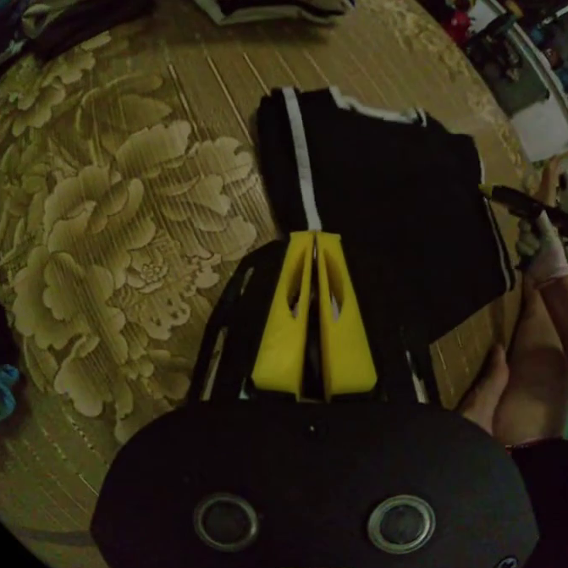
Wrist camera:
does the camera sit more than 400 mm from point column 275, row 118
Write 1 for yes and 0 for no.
0

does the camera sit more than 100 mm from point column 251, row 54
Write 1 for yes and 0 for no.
1

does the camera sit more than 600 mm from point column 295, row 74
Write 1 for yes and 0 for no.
0

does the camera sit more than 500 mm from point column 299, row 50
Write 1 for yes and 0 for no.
0

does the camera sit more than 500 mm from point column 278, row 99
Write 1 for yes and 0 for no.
0

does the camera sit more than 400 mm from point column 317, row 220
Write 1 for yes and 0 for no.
0

